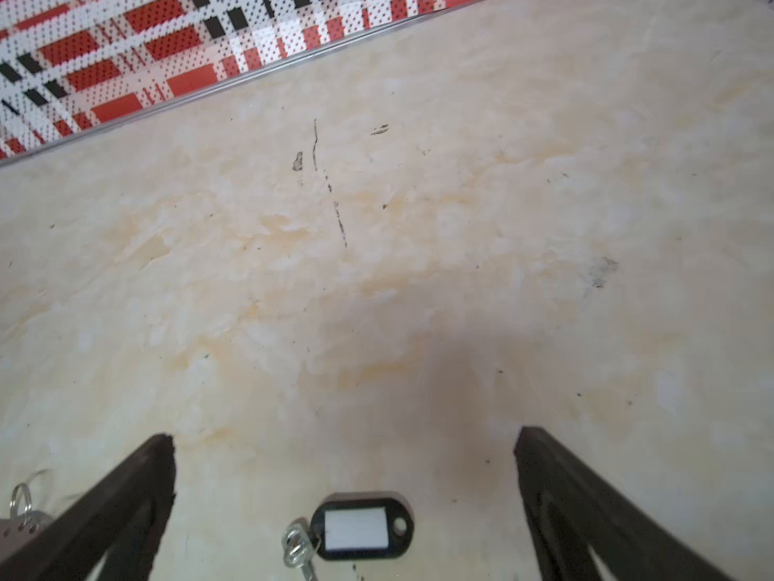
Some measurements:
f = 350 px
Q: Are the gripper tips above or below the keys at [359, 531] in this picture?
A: Above.
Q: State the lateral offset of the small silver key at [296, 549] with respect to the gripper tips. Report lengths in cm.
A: left by 2.3
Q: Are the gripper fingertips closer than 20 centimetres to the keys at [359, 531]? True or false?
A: True.
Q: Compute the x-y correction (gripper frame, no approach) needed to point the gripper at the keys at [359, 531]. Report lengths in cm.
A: right by 0.8, down by 9.3
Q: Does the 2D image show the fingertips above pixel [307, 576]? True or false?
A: True.
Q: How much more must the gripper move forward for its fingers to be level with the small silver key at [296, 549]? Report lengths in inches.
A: 1.2
